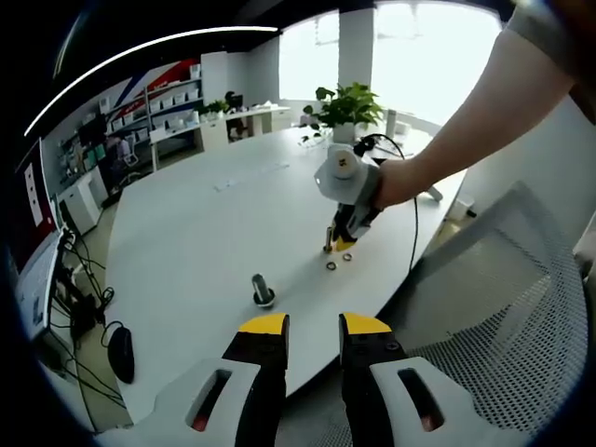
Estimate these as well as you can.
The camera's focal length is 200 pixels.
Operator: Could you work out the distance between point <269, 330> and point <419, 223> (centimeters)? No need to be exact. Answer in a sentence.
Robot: Measured point to point, point <269, 330> and point <419, 223> are 50 centimetres apart.
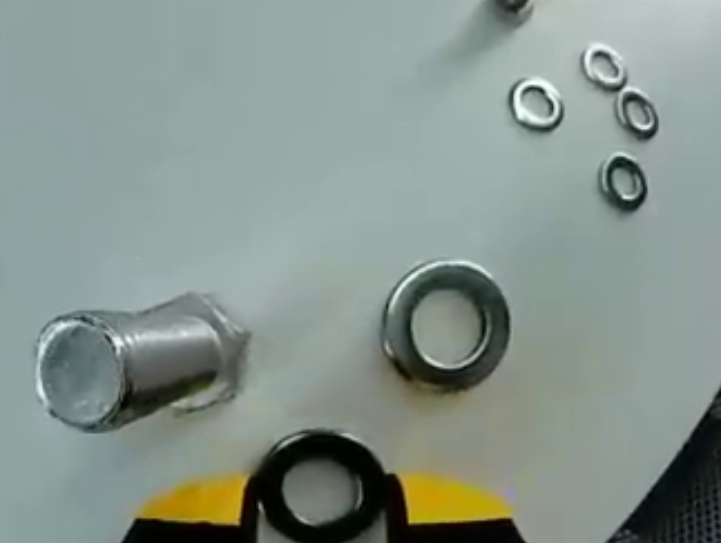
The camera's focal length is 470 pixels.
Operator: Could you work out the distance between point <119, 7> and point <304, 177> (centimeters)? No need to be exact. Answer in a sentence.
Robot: Measured point to point, point <119, 7> and point <304, 177> are 10 centimetres apart.
